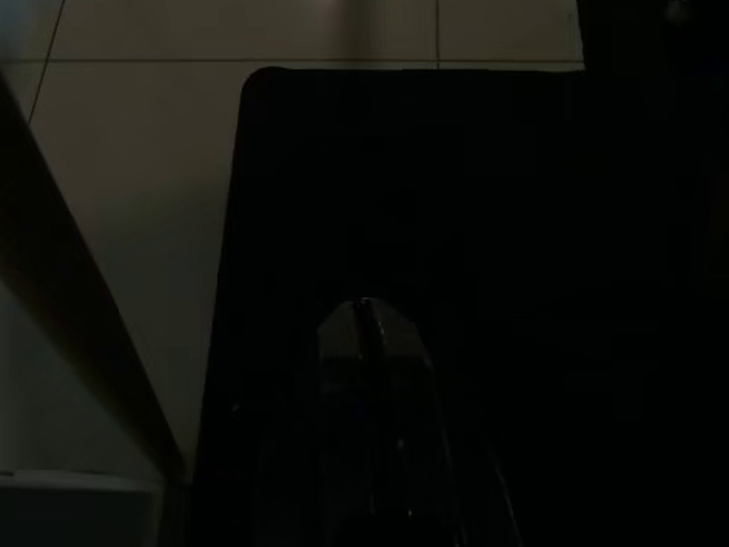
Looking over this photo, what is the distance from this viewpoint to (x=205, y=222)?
2.687 ft

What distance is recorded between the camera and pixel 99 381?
41.2cm

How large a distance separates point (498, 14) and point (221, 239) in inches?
20.29

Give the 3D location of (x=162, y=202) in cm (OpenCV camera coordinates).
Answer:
(-27.2, -9.6, 83.2)

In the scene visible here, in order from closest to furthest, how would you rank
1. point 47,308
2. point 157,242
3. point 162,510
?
point 47,308 → point 162,510 → point 157,242

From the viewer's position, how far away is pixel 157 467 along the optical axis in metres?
0.629

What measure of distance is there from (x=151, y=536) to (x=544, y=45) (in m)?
0.787

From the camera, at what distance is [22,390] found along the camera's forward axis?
0.775 meters

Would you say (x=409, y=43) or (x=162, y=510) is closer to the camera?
(x=162, y=510)

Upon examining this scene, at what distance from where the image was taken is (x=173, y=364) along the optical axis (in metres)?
0.759

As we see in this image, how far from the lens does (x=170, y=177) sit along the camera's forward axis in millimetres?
843

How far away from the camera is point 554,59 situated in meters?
0.879

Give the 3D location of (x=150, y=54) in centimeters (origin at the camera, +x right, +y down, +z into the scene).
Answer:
(-32.3, -33.1, 91.7)

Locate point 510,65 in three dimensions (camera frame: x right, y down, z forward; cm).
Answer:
(20.3, -29.0, 87.8)

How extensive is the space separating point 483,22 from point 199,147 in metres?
0.445

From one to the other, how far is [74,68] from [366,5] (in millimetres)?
453

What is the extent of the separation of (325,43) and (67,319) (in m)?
0.685

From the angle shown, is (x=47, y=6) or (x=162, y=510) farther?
(x=47, y=6)

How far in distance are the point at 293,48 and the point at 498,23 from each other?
0.977 ft

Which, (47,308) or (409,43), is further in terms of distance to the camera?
(409,43)

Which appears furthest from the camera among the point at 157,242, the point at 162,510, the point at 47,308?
the point at 157,242

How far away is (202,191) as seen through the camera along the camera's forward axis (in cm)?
83.5

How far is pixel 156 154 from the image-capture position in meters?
0.856
